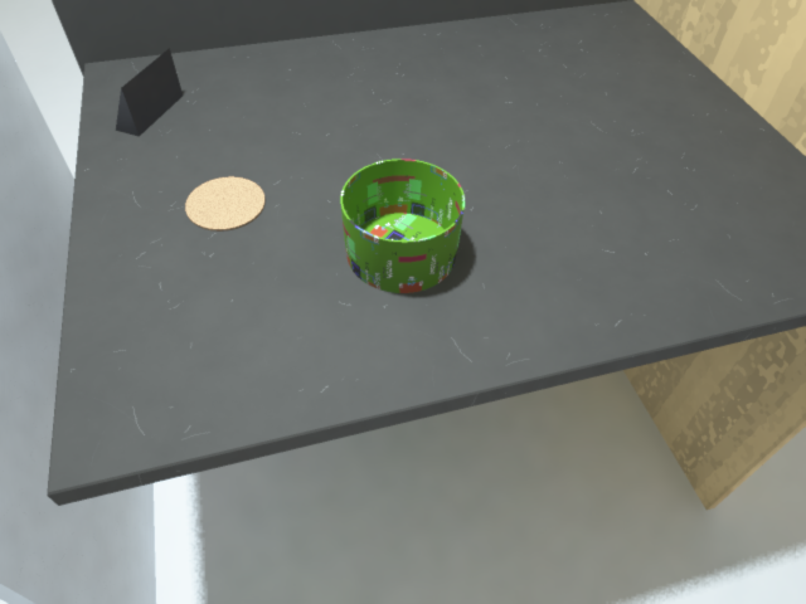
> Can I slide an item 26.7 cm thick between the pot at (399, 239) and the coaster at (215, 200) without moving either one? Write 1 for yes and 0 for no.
0
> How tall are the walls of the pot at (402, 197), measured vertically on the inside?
About 8.6 cm
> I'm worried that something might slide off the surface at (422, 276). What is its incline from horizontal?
About 88 degrees
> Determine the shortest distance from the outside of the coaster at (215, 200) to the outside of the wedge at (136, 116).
About 16.1 cm
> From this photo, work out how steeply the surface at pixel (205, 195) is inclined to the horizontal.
About 0 degrees
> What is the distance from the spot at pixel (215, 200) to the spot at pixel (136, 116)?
About 20.8 cm
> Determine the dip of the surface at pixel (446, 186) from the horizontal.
About 89 degrees
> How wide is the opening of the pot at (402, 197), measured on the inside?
About 13.9 cm
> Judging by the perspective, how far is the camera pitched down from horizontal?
About 51 degrees
